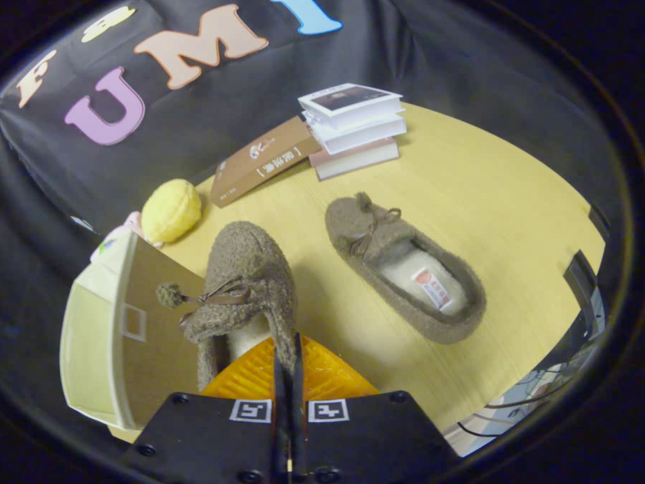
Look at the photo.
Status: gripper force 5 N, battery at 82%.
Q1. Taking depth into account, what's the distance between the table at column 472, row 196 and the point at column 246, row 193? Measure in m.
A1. They're about 0.454 meters apart.

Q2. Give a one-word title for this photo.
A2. Slippers

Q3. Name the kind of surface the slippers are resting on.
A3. A yellow tabletop

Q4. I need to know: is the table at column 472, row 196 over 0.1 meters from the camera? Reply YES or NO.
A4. YES.

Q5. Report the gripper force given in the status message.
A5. The gripper force is 5 N.

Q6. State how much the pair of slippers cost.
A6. Can't tell from the photo

